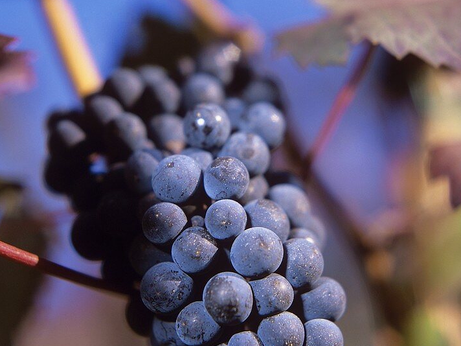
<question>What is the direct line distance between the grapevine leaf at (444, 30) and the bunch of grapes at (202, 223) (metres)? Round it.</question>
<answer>0.09 m</answer>
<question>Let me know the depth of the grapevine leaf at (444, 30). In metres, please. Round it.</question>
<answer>0.28 m</answer>
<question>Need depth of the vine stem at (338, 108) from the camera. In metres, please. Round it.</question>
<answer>0.30 m</answer>
